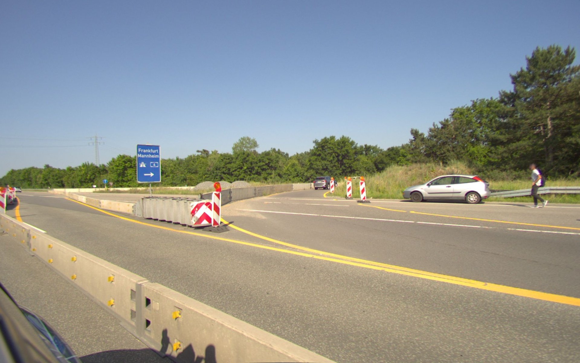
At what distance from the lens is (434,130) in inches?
1627

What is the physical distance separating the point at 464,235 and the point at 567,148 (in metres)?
26.4

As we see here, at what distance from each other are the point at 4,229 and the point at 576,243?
49.8ft

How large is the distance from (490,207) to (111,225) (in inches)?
597

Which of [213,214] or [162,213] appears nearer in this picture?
[213,214]

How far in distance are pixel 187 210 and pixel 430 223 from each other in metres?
7.64

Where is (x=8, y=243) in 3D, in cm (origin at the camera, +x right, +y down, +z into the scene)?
(-731, 163, 795)

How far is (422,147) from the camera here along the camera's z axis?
42.2 m

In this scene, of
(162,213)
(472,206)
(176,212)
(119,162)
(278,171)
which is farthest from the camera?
(119,162)

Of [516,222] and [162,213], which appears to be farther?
[162,213]

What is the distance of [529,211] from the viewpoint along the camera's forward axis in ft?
34.9

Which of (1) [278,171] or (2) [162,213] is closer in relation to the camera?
(2) [162,213]

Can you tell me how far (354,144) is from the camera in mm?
68603

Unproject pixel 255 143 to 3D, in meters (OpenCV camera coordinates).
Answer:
(-7.23, -8.74, 72.68)

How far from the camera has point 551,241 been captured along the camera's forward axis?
20.4ft

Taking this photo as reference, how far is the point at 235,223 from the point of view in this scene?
424 inches

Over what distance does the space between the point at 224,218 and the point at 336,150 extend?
55.2 m

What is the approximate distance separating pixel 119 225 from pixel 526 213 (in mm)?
14178

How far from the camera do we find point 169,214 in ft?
36.8

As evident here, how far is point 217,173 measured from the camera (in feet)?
220

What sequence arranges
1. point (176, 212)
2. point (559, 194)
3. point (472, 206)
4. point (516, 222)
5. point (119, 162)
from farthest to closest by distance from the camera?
point (119, 162)
point (559, 194)
point (472, 206)
point (176, 212)
point (516, 222)

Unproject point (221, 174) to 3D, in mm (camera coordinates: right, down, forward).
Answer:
(-14631, -1317, 69300)

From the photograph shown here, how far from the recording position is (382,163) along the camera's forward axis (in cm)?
6804
